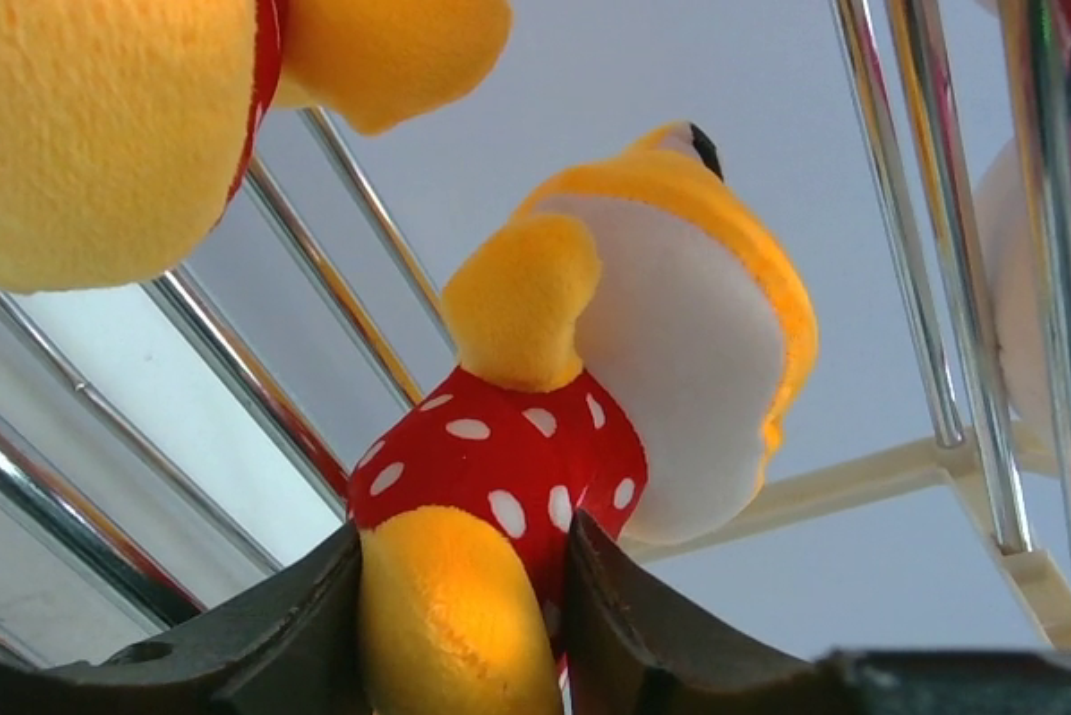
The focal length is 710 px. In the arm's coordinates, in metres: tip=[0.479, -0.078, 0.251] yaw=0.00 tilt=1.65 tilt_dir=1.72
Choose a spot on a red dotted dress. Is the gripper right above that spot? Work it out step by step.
Red dotted dress: at (513, 457)
Spot straight below the gripper: (479, 519)
Gap right in the image ~ -0.018 m, ignoring height (the point only appears right of the landing spot because of the viewpoint)
Gap up in the image ~ -0.007 m, ignoring height (the point only appears above the landing spot because of the viewpoint)
Image right, in the arm's axes = (cos(yaw), sin(yaw)) = (cos(0.00), sin(0.00)) = (1.000, 0.000)
Image up, in the arm's axes = (-sin(yaw), cos(yaw)) = (0.000, 1.000)
Move = gap right * image right + gap up * image up = -0.018 * (1.000, 0.000) + (-0.007) * (0.000, 1.000) = (-0.018, -0.007) m
Target = tip + move = (0.479, -0.078) + (-0.018, -0.007) = (0.461, -0.085) m
Distance to move = sqrt((-0.018)**2 + (-0.007)**2) = 0.019 m
Lined up (within 0.02 m)? 0.019 < 0.02, so yes
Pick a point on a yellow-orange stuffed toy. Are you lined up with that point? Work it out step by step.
Yellow-orange stuffed toy: at (99, 120)
Spot straight below the gripper: (479, 519)
Gap right in the image ~ -0.095 m
Gap up in the image ~ -0.039 m, ignoring height (the point only appears above the landing spot because of the viewpoint)
Image right, in the arm's axes = (cos(yaw), sin(yaw)) = (cos(0.00), sin(0.00)) = (1.000, 0.000)
Image up, in the arm's axes = (-sin(yaw), cos(yaw)) = (0.000, 1.000)
Move = gap right * image right + gap up * image up = -0.095 * (1.000, 0.000) + (-0.039) * (0.000, 1.000) = (-0.095, -0.039) m
Target = tip + move = (0.479, -0.078) + (-0.095, -0.039) = (0.384, -0.117) m
Distance to move = sqrt((-0.095)**2 + (-0.039)**2) = 0.103 m
Lined up (within 0.02 m)? 0.103 >= 0.02, so no
